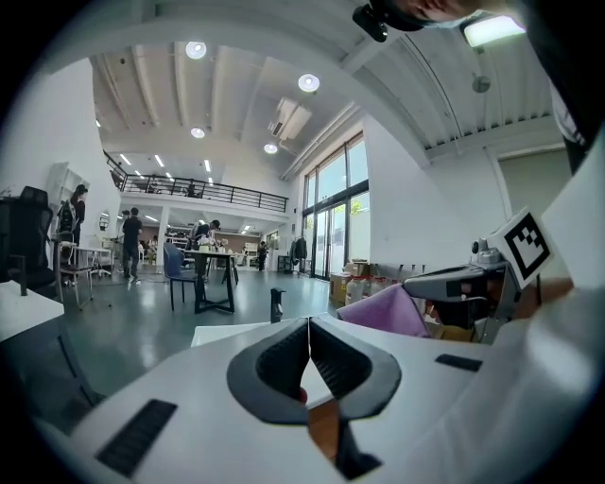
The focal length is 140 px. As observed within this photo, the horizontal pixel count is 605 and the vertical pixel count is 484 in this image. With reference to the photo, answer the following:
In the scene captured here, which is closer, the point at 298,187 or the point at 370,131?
the point at 370,131

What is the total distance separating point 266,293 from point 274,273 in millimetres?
2771

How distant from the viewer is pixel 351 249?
3.67 metres

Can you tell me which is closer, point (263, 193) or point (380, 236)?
point (380, 236)

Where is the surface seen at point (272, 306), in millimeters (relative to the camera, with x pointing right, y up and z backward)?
(-122, -238, -512)

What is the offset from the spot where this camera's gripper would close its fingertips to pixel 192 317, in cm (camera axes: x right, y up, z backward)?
(-126.7, -76.2, -114.1)

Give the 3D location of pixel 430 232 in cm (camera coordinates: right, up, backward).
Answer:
(193.5, 19.3, -177.1)

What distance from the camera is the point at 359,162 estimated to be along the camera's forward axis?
3.53 meters

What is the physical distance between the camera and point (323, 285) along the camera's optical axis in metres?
3.91

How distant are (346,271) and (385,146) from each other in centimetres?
284.1

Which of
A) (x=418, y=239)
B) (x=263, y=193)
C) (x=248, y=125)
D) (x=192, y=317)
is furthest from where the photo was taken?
(x=263, y=193)

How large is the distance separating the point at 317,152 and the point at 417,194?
402.8 centimetres

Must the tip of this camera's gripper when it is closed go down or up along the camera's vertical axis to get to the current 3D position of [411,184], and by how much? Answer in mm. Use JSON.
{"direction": "up", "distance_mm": 1097}

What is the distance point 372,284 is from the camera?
2.05 meters

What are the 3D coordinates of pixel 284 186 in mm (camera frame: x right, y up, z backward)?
(-1029, 2891, -6774)

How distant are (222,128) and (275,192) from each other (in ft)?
12.48

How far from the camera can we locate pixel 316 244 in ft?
16.38

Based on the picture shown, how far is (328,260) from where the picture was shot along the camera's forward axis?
437.0cm

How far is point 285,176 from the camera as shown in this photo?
6380 mm

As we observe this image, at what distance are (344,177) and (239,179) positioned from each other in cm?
465.0

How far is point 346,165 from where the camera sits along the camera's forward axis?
3.88 metres

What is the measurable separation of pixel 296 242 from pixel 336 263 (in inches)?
65.30

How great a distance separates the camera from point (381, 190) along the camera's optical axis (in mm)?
2597

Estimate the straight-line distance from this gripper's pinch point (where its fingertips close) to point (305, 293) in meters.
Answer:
2.99

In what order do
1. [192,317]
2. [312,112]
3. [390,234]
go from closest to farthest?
1. [192,317]
2. [390,234]
3. [312,112]

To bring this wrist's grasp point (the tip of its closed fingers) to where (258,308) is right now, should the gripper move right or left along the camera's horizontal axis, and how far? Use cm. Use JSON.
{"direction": "left", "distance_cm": 66.0}

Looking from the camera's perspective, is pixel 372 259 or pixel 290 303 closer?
pixel 290 303
